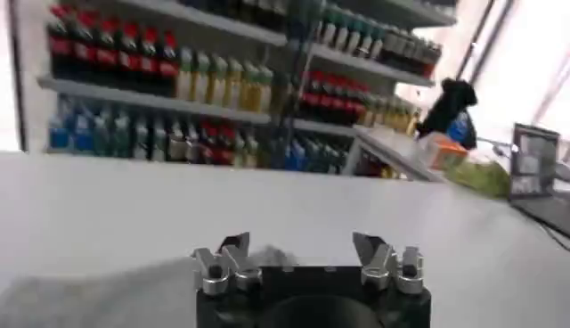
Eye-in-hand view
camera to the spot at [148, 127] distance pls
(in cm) It's about 129.1 cm away.
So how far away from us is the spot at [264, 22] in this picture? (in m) I'd say 1.302 m.
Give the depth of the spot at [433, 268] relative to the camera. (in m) Around 0.472 m.
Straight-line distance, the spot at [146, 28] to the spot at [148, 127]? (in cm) About 42.5 cm, straight-line.
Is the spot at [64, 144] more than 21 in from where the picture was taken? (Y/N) Y.
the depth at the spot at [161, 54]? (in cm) Depth: 115.8 cm.
